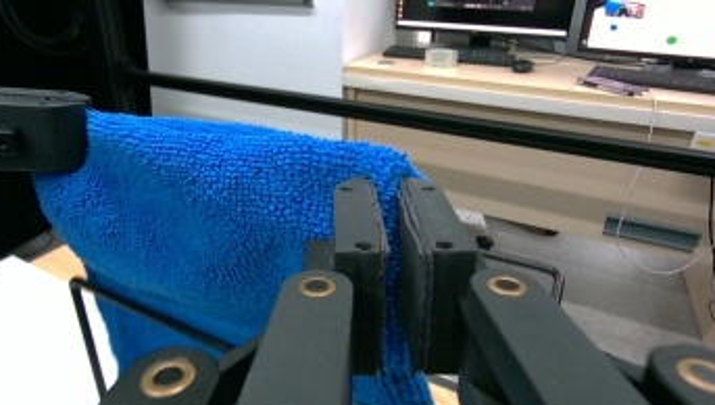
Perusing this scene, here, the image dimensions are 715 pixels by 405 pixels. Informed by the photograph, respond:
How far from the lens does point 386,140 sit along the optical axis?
150.2 cm

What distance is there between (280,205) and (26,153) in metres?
0.102

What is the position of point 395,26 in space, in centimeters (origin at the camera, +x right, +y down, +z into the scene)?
(14.5, -69.1, 174.9)

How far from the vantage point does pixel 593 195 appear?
1.259 metres

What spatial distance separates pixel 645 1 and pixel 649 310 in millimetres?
979

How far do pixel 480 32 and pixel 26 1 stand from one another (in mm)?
1483

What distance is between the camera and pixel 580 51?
4.811 ft

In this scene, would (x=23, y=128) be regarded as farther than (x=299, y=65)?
No

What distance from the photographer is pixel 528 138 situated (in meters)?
0.945

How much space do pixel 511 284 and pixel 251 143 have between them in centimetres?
8.2

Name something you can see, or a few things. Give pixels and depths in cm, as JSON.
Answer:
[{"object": "towel", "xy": [224, 224], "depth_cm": 12.5}]

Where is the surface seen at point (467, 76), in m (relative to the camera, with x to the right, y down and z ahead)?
(0.322, -0.370, 1.319)

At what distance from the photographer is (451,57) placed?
141.9 centimetres

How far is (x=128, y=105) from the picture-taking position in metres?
1.516

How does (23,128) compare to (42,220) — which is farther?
(42,220)

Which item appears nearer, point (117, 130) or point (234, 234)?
point (234, 234)

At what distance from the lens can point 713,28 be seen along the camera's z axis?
124.8 centimetres

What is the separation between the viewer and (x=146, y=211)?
0.485ft
